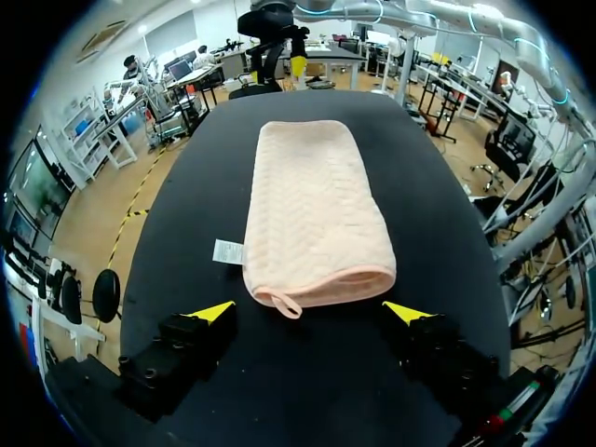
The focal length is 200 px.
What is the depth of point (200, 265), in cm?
25.4
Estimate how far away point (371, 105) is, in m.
0.510
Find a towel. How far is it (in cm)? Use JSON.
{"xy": [316, 219], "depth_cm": 23.6}
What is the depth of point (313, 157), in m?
0.307
